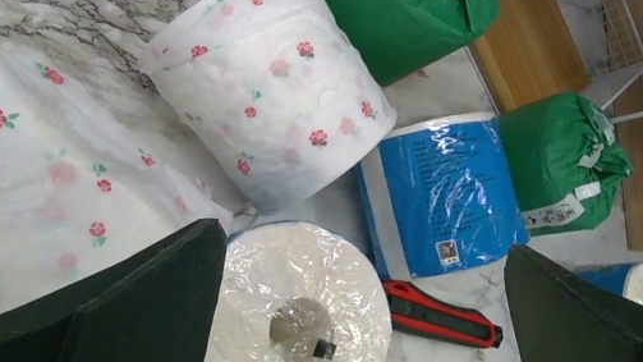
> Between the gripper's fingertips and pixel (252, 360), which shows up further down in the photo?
Pixel (252, 360) is further down in the photo.
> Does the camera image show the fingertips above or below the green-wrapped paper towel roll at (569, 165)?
In the camera image, the fingertips are below the green-wrapped paper towel roll at (569, 165).
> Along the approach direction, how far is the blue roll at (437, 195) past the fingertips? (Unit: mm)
Close to 127 millimeters.
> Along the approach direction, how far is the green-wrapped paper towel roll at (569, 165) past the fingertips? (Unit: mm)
Close to 175 millimeters.
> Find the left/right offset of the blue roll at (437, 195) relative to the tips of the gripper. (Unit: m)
0.044 meters right, approximately.
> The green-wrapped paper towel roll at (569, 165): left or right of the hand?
Right, as far as I can tell.
